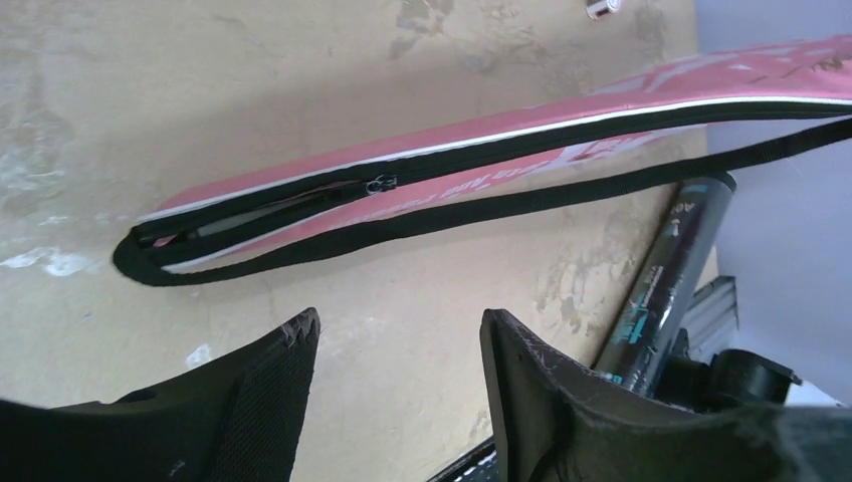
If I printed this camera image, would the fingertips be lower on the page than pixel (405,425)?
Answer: No.
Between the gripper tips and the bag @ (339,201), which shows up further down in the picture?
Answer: The gripper tips are further down in the picture.
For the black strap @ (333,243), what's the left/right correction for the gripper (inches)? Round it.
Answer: Best guess: 3 in left.
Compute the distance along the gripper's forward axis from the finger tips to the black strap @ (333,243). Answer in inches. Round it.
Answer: 5 in.
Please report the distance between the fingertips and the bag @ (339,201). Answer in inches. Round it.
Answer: It's 3 in.
